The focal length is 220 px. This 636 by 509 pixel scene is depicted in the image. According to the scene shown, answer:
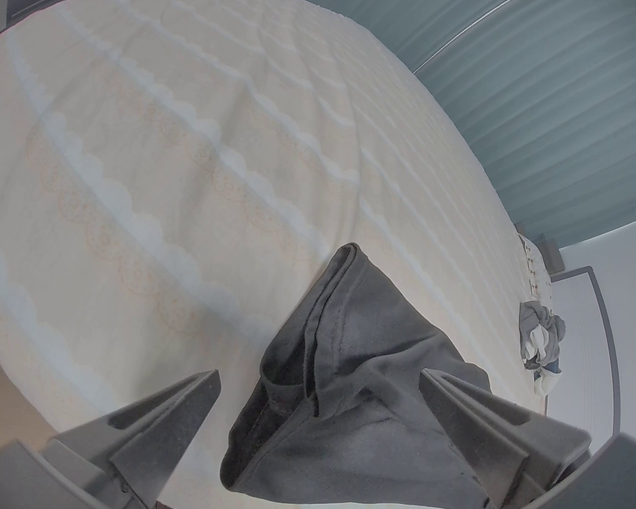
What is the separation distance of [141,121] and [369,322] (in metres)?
0.209

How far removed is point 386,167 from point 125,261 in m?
0.270

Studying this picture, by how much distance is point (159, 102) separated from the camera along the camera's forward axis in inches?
4.63

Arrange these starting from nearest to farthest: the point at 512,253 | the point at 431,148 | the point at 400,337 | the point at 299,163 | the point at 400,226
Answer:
the point at 400,337
the point at 299,163
the point at 400,226
the point at 431,148
the point at 512,253

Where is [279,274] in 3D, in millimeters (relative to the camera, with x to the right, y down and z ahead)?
(-24, 12, 134)

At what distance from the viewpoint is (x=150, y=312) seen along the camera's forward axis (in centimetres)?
8.7

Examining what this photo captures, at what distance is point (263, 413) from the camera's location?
94 mm

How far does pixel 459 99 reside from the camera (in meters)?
1.050

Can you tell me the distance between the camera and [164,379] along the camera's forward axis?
0.080m

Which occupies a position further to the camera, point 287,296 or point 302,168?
point 302,168

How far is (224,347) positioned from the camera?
10.2 cm

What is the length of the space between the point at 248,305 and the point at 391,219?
171 mm

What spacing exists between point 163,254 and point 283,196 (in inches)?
3.49

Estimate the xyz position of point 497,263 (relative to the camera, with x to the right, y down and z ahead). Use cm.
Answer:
(47.9, 1.6, 47.7)

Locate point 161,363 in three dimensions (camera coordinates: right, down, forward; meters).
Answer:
(-0.075, 0.051, 0.082)

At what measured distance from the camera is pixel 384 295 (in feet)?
0.508

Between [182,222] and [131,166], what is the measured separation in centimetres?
5.0

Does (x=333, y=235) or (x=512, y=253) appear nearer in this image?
(x=333, y=235)

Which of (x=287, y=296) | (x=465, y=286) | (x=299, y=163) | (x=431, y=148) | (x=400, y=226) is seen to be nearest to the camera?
(x=287, y=296)

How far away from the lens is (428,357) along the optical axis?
6.10 inches

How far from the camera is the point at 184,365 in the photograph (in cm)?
8.8

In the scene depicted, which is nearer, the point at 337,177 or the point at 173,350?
the point at 173,350

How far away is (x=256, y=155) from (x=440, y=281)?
0.796 feet
